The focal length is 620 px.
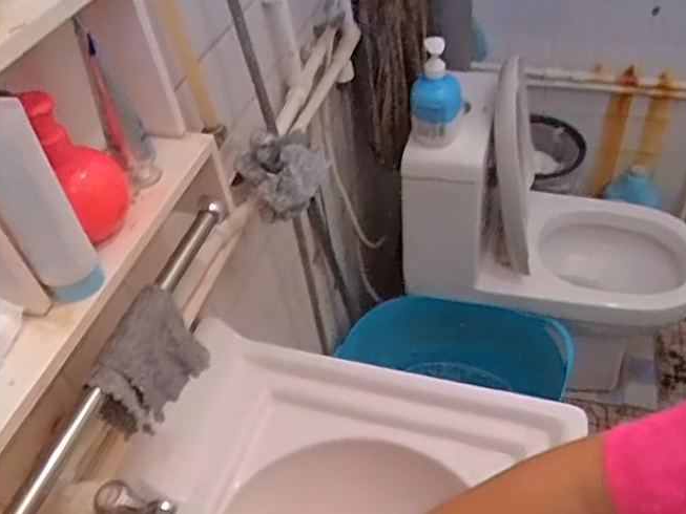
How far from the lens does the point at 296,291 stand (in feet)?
3.508

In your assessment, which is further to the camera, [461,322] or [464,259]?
[461,322]

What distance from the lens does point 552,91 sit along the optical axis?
1.754 m

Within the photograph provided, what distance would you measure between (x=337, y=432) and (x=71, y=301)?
1.266 ft

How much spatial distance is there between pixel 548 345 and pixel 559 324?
3.36 inches

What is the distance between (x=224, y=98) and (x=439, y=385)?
44.4 cm

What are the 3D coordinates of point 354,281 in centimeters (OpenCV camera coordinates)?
(2.7, 5.6, 139.4)

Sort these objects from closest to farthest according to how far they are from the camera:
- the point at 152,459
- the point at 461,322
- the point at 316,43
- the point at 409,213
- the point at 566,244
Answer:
the point at 152,459, the point at 316,43, the point at 409,213, the point at 461,322, the point at 566,244

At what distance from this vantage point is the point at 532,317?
4.528 feet

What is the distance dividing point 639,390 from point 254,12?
1.393m

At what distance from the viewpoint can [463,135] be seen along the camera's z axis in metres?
1.171

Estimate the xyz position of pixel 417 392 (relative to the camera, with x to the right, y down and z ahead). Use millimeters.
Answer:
(88, 160, 726)

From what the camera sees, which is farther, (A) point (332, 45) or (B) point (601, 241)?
(B) point (601, 241)

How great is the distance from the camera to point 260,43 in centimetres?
89.5

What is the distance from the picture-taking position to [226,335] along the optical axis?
2.556 ft

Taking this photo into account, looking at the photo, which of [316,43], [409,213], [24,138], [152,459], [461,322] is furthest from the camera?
[461,322]

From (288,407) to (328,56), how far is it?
611mm

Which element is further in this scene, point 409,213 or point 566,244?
point 566,244

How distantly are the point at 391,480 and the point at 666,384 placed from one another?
1238 mm

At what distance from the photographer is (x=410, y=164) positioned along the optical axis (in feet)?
3.830

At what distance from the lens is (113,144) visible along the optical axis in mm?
486

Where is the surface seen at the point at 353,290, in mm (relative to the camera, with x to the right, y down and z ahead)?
(24, 75, 1398)

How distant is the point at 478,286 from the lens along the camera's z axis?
135.2cm
